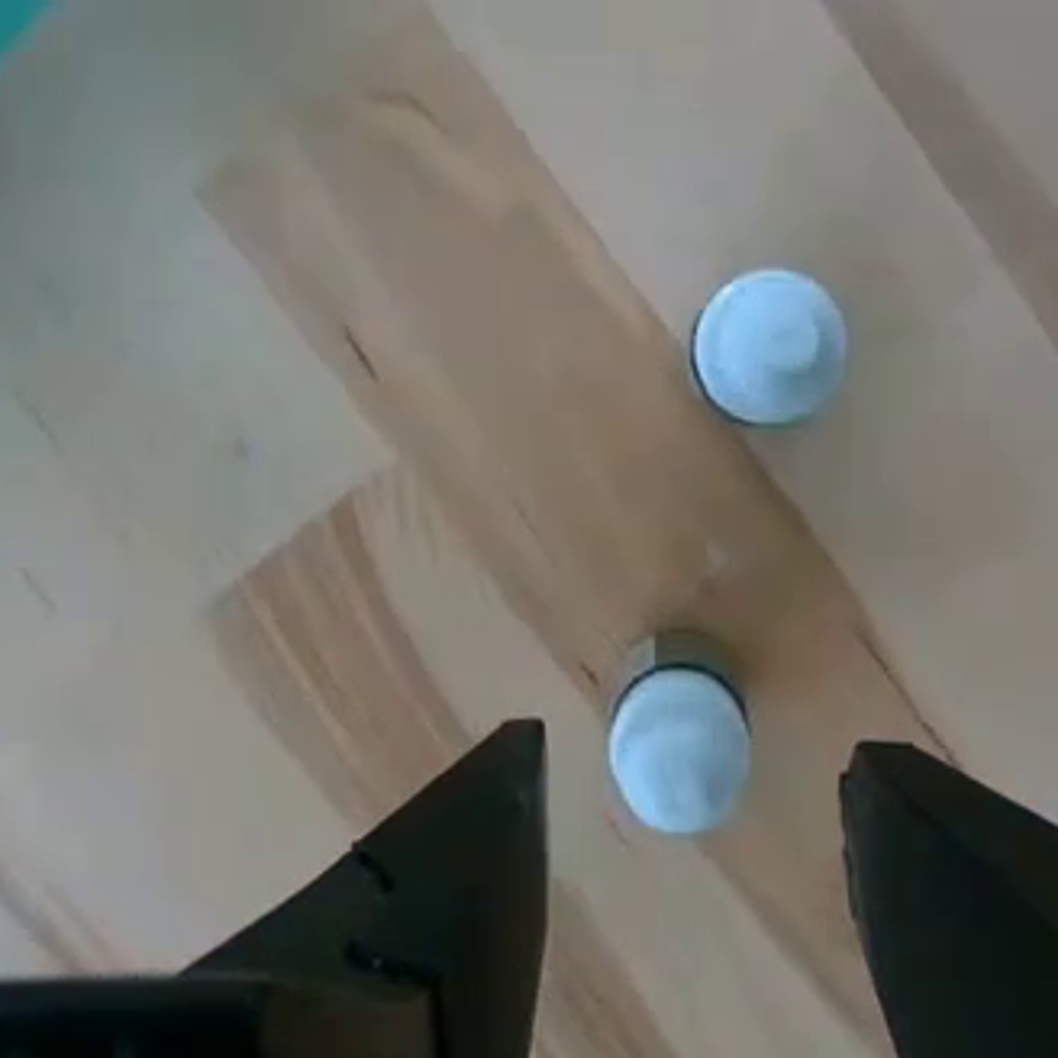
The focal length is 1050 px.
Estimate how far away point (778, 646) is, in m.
0.161
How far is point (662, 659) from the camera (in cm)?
15.5
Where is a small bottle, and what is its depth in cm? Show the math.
Position in the image: (772, 327)
Endpoints: (769, 269), (769, 424)
Size in the image = 424 − 269 = 155 px
Physical size ≈ 1.8 cm
Depth = focal length × physical size / size in the image = 1050 × 1.8 / 155 = 12.2 cm
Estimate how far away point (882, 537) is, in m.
0.157
